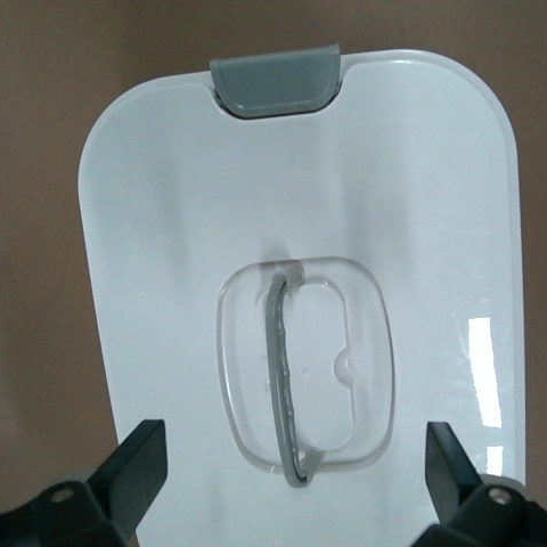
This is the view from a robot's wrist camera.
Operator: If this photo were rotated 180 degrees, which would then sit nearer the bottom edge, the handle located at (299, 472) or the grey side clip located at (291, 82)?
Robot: the grey side clip
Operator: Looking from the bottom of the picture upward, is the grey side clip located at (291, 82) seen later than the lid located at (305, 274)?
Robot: yes
